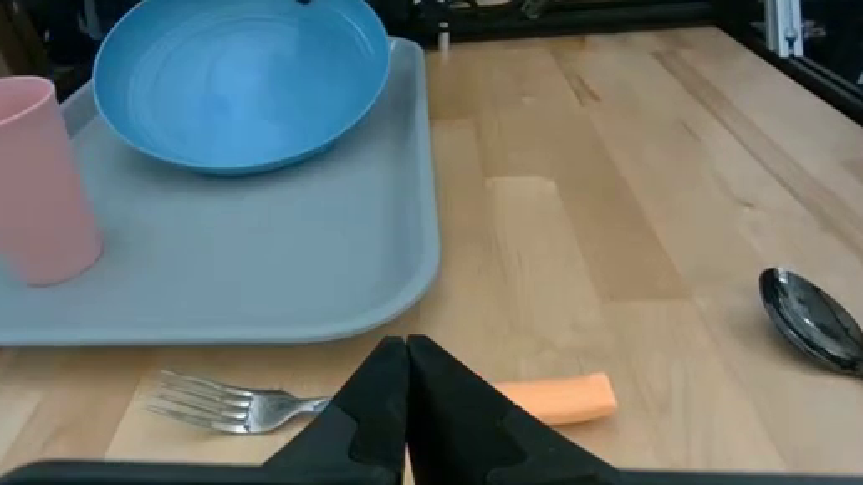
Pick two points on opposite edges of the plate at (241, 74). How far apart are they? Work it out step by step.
True size ≈ 23.9 cm
Edge pixels: (94, 70), (387, 70)
Apparent size = 387 - 94 = 293 px
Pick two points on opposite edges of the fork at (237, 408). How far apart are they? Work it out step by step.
True size ≈ 2.0 cm
Edge pixels: (234, 431), (241, 389)
Apparent size = √((241 - 234)² + (431 - 389)²) = 43 px
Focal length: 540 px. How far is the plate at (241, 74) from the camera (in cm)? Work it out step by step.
Distance = focal length × true size / apparent size = 540 × 23.9 / 293 = 44.0 cm
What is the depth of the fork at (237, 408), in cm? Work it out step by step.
Distance = focal length × true size / apparent size = 540 × 2.0 / 43 = 25.1 cm
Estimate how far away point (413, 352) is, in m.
0.096
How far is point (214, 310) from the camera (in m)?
0.305
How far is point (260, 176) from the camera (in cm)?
41.5
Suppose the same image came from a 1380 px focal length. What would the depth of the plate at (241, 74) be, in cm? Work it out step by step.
Distance = focal length × true size / apparent size = 1380 × 23.9 / 293 = 112.6 cm
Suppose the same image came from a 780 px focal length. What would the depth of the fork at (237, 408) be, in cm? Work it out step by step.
Distance = focal length × true size / apparent size = 780 × 2.0 / 43 = 36.3 cm
